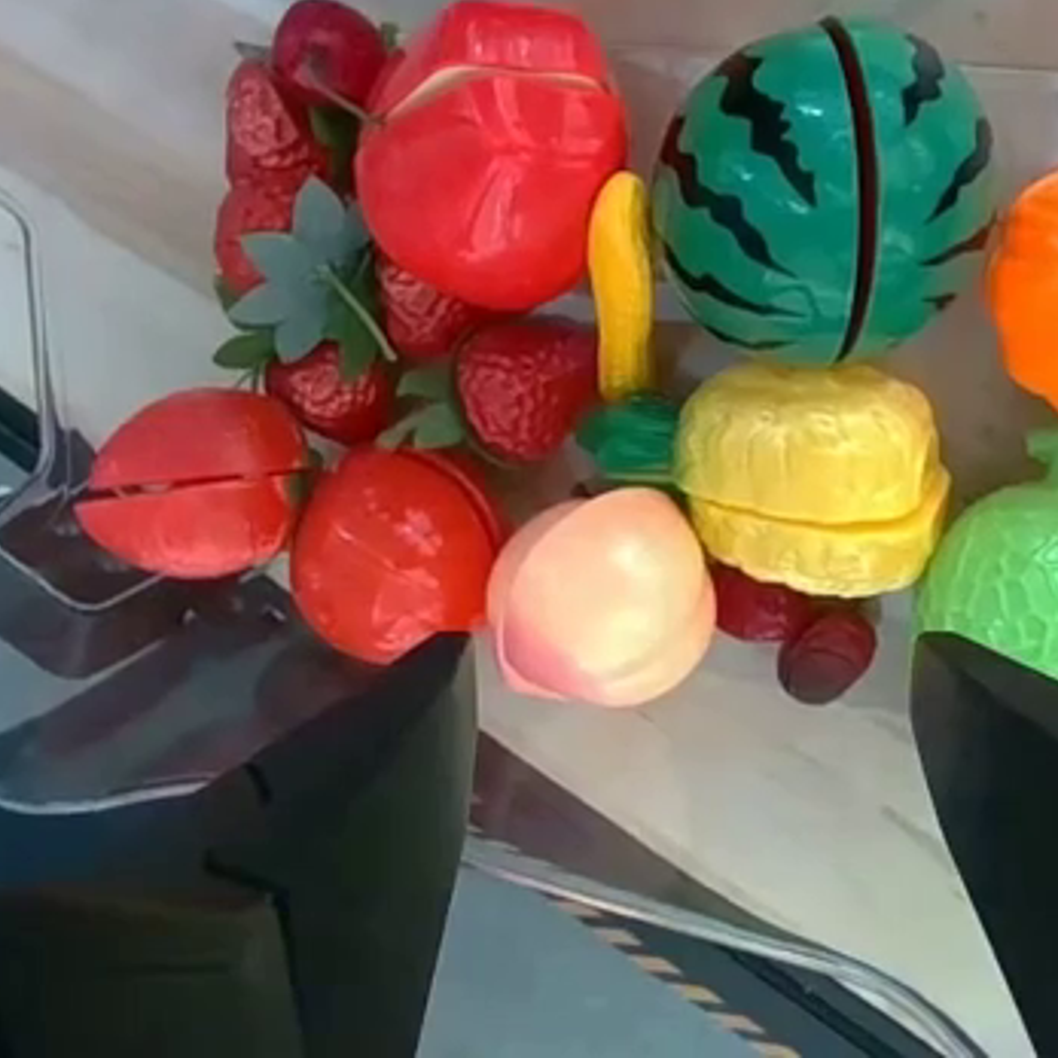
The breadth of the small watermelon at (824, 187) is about 6.0 cm.
